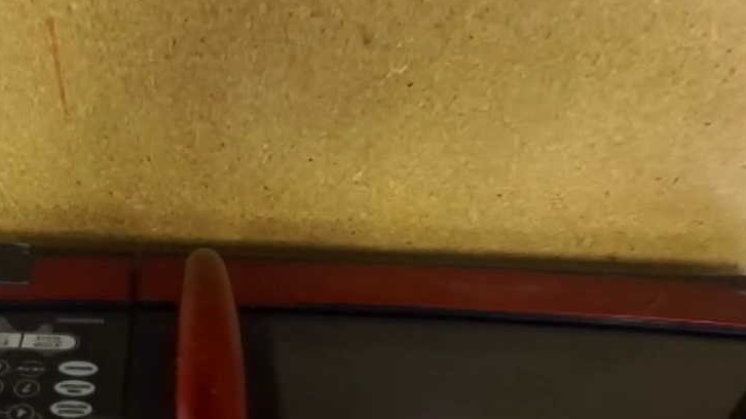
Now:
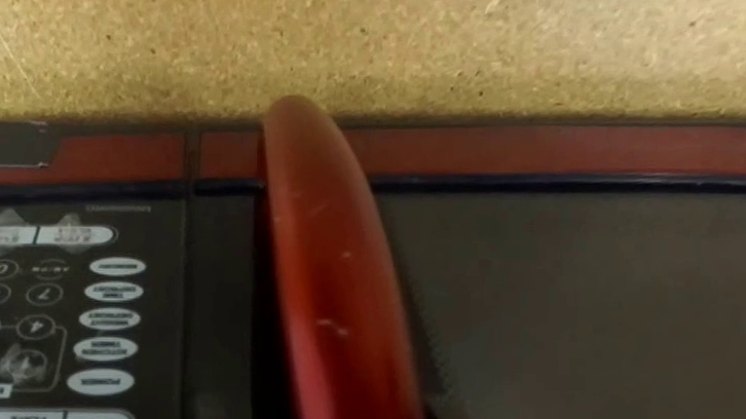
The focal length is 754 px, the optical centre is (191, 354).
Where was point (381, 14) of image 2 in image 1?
[278, 178]
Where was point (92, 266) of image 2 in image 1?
[60, 367]
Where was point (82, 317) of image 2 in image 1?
[52, 407]
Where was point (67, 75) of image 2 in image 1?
[46, 206]
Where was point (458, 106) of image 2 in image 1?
[337, 241]
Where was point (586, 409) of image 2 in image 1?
out of view
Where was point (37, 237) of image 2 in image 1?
[21, 342]
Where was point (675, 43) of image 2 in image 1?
[489, 207]
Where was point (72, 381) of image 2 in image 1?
out of view
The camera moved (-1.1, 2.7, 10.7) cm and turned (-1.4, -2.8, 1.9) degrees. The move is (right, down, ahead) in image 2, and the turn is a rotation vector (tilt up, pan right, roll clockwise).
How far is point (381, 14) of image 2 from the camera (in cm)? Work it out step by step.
In image 1: (278, 178)
Lens distortion: small
Without the rotation = (278, 178) rotated by (1.4, 2.8, -1.9) degrees = (310, 154)
Parallax in y = 154 - 14 = 140 px
Pixels from centre = 154 - 354 = -200 px
Depth = (focal length × move down - pixels from centre × move ahead) / parallax = (754 × 2.7 - (-200) × 10.7) / 140 = (2035.8 - (-2140)) / 140 = 4175.8 / 140 = 29.8 cm
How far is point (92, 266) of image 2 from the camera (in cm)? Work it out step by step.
In image 1: (60, 367)
Lens distortion: small
Without the rotation = (60, 367) rotated by (1.4, 2.8, -1.9) degrees = (98, 352)
Parallax in y = 352 - 266 = 86 px
Pixels from centre = 352 - 354 = -2 px
Depth = (focal length × move down - pixels from centre × move ahead) / parallax = (754 × 2.7 - (-2) × 10.7) / 86 = (2035.8 - (-21.4)) / 86 = 2057.2 / 86 = 23.9 cm
